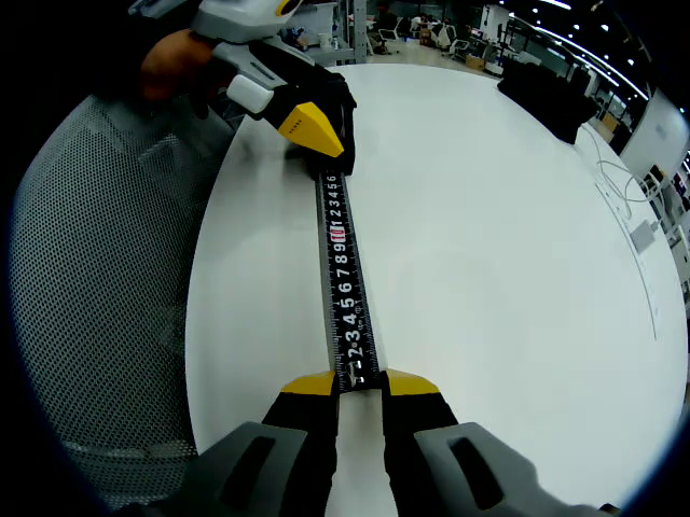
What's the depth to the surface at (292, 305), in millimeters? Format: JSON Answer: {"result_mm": 146}
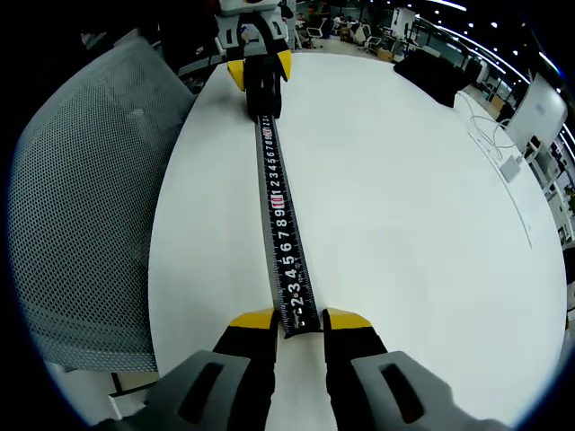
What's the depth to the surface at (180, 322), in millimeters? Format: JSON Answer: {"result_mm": 119}
